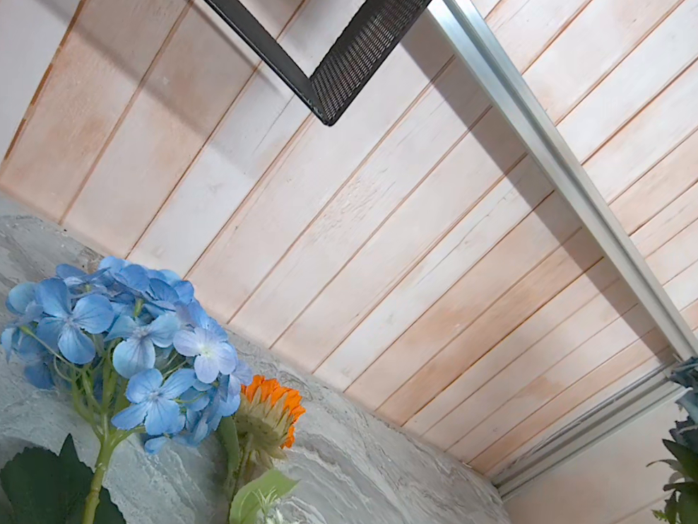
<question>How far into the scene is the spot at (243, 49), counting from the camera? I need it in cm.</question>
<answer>46.1 centimeters</answer>
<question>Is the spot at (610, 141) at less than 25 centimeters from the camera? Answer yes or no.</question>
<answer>no</answer>
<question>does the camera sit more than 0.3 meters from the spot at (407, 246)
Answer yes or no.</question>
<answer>yes</answer>
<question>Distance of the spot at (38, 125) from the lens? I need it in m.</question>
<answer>0.444 meters</answer>
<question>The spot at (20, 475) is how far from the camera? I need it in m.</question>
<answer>0.246 meters</answer>
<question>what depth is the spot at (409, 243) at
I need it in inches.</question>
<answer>23.8 inches</answer>
